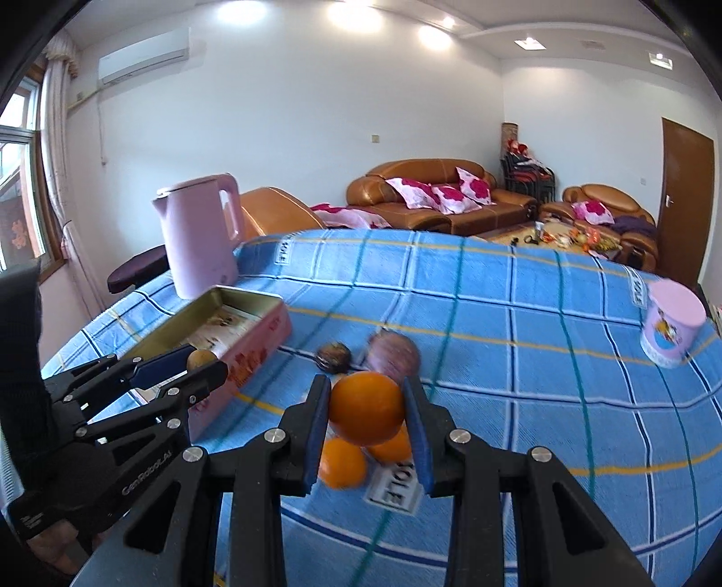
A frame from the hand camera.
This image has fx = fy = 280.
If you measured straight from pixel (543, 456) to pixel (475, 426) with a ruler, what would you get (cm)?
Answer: roughly 15.9 cm
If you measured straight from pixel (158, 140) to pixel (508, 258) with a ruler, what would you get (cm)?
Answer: roughly 239.4 cm
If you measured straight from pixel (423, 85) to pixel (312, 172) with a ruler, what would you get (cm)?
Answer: roughly 174.5 cm
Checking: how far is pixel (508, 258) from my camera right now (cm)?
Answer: roughly 35.4 cm
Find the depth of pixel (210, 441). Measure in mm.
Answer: roughly 203 mm
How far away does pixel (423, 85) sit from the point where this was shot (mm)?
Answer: roughly 2313 mm
